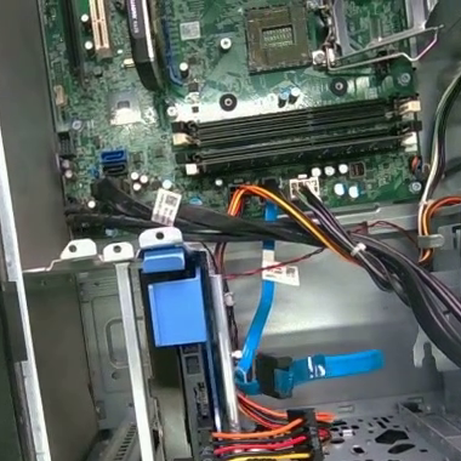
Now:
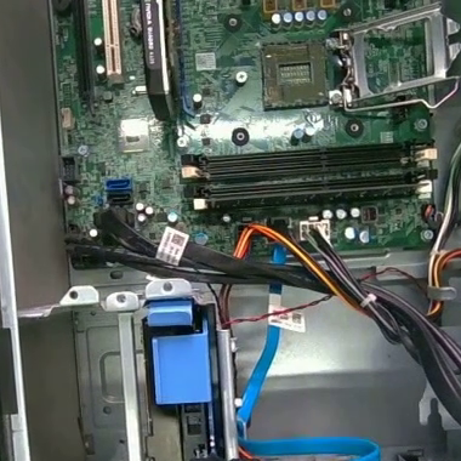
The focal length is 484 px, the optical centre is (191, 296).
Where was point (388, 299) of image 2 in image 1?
[378, 247]
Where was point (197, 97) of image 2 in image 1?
[183, 66]
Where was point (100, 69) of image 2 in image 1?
[88, 45]
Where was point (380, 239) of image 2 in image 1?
[369, 194]
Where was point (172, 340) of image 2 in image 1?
[167, 285]
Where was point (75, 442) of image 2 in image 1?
[87, 406]
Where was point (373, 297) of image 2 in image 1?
[362, 246]
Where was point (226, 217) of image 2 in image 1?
[218, 181]
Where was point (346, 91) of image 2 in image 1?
[329, 51]
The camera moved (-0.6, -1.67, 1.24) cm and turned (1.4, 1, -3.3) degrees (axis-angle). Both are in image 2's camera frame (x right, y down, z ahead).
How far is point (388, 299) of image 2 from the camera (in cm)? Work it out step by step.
In image 1: (378, 247)
Lens distortion: small
Without the rotation = (378, 247) rotated by (-1.4, -1, 3.3) degrees = (370, 270)
Disparity in y = 270 − 299 = -29 px
Pixels from centre = 270 − 296 = -26 px
Depth = (focal length × move down − pixels from centre × move ahead) ÷ disparity = (484 × (-1.67) − (-26) × 1.24) ÷ (-29) = (-808.28 − (-32.24)) ÷ (-29) = -776.04 ÷ (-29) = 26.8 cm
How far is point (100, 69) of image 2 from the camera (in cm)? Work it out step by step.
In image 1: (88, 45)
Lens distortion: small
Without the rotation = (88, 45) rotated by (-1.4, -1, 3.3) degrees = (95, 53)
Disparity in y = 53 − 69 = -16 px
Pixels from centre = 53 − 296 = -243 px
Depth = (focal length × move down − pixels from centre × move ahead) ÷ disparity = (484 × (-1.67) − (-243) × 1.24) ÷ (-16) = (-808.28 − (-301.32)) ÷ (-16) = -506.96 ÷ (-16) = 31.7 cm
